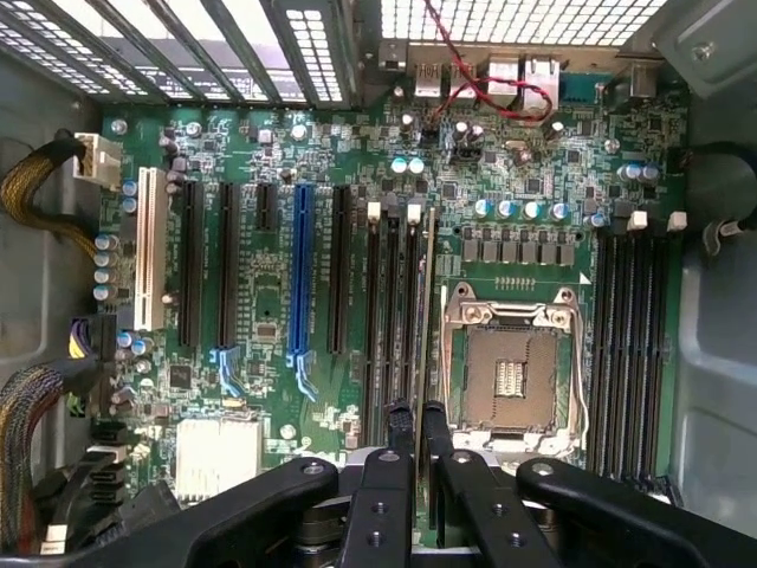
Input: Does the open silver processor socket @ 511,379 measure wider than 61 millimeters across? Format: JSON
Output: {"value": true}
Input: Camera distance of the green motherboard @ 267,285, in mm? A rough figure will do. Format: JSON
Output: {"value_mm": 258}
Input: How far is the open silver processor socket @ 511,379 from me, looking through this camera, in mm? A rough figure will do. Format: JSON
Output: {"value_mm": 254}
